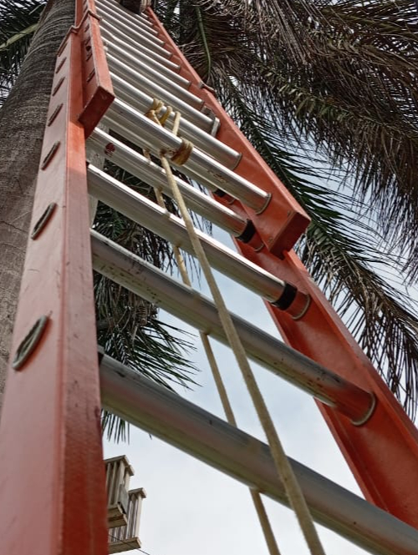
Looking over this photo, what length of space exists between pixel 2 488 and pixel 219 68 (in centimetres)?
594

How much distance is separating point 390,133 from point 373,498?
460 centimetres

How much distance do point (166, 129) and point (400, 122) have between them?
3.66 meters

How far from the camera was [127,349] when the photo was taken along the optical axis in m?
6.26

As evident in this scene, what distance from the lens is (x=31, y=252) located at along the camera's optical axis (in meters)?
1.30

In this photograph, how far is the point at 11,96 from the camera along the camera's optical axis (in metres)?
3.13

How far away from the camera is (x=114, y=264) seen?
1.44m

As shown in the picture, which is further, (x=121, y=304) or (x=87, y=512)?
(x=121, y=304)

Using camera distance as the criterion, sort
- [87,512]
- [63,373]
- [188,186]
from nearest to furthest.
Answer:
1. [87,512]
2. [63,373]
3. [188,186]

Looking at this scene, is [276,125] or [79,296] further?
[276,125]

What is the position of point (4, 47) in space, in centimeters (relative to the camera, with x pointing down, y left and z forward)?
(-162, 144, 591)

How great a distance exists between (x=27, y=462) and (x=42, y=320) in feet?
0.78

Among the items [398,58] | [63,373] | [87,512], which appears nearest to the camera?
[87,512]

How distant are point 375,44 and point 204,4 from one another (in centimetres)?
151

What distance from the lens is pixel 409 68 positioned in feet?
18.0

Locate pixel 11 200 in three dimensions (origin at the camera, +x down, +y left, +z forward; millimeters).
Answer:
(-218, 560, 2394)

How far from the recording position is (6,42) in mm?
5922

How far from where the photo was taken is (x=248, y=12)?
5748 mm

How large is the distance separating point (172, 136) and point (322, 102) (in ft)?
13.3

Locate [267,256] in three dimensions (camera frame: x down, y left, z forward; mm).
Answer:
(-51, -140, 2053)

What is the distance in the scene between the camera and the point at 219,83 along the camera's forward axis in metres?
6.51

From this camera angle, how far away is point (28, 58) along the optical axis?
351cm

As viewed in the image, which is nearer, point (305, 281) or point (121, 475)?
point (305, 281)
